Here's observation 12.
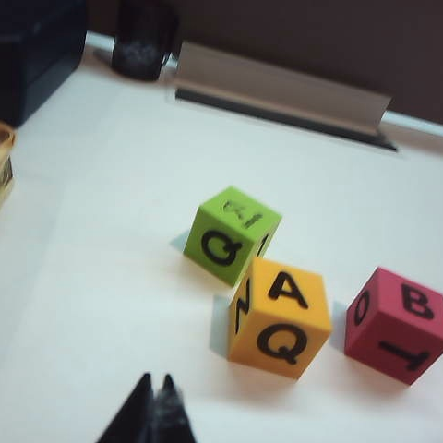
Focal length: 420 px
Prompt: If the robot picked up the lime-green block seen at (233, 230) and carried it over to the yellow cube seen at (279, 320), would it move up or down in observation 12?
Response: down

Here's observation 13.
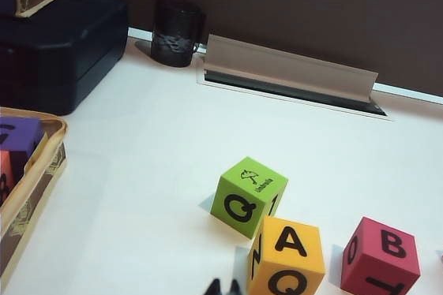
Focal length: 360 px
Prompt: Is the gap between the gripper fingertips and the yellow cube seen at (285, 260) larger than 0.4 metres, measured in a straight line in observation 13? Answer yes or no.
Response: no

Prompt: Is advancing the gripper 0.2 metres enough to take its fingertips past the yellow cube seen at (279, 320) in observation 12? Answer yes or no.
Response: yes

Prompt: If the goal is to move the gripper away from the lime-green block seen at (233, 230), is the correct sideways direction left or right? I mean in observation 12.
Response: left

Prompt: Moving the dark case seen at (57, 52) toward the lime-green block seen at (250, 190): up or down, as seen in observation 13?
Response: down

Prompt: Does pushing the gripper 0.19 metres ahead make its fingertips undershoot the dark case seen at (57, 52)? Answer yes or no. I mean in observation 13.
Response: yes

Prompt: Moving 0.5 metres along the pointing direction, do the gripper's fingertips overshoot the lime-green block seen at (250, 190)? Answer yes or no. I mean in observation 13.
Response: yes

